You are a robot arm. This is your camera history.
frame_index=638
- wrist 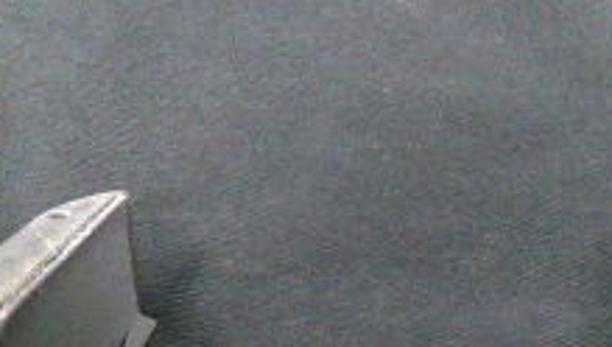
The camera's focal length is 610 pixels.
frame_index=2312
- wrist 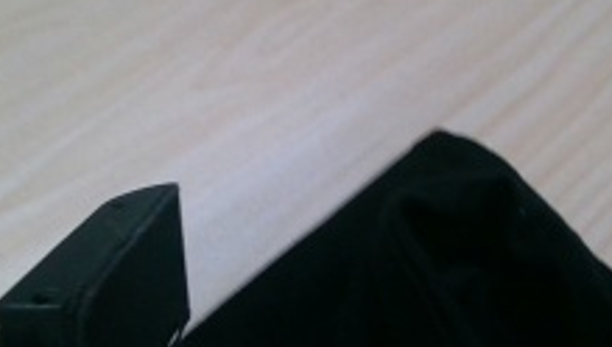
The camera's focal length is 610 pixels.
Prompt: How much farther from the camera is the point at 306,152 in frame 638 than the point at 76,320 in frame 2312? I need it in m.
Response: 0.034 metres

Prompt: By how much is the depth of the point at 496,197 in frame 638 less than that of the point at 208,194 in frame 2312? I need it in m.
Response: 0.094 metres

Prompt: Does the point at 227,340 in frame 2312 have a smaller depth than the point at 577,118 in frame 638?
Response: No

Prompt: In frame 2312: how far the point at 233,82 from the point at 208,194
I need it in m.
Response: 0.045 metres

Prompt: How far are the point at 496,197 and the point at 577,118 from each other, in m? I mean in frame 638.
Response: 0.022 metres

